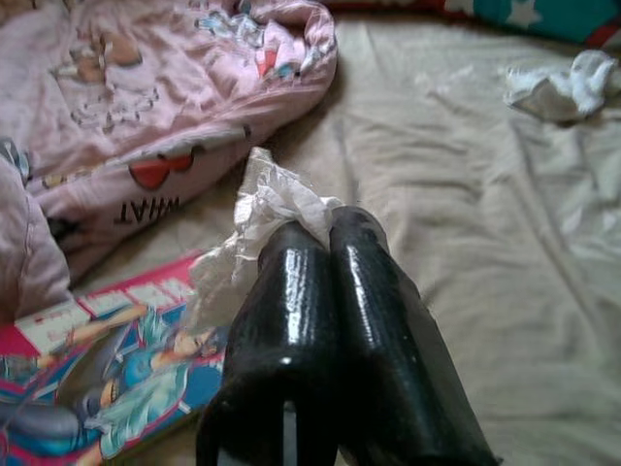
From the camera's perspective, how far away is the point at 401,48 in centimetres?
77.6

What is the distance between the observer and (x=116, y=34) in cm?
82.7

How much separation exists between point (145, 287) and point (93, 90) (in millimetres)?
487

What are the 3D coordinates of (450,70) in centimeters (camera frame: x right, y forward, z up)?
(25.1, 70.0, 28.7)

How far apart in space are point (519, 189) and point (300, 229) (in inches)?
17.89

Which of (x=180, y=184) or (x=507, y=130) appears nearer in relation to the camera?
(x=180, y=184)

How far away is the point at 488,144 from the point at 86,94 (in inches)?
25.38

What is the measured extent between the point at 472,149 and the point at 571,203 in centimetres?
13.8

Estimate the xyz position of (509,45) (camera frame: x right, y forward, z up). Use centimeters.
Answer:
(39.1, 76.4, 36.3)

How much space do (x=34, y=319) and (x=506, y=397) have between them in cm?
37.8

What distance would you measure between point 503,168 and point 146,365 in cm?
45.1

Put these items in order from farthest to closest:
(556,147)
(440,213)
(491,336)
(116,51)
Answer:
(116,51), (556,147), (440,213), (491,336)

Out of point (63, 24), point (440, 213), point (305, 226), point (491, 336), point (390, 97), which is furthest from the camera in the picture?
point (63, 24)

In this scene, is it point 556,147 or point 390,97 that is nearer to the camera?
point 556,147

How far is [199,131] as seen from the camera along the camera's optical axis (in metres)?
0.46

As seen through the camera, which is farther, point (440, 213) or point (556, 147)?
point (556, 147)

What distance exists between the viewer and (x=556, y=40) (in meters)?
0.75

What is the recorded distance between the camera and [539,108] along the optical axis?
58.5 cm

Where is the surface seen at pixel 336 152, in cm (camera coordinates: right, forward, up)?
(3.4, 52.6, 10.3)

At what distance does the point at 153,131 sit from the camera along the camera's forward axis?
47.1 cm

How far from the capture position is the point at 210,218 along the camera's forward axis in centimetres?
43.8

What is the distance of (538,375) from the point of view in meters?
0.30

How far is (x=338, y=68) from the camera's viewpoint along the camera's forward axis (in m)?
0.72
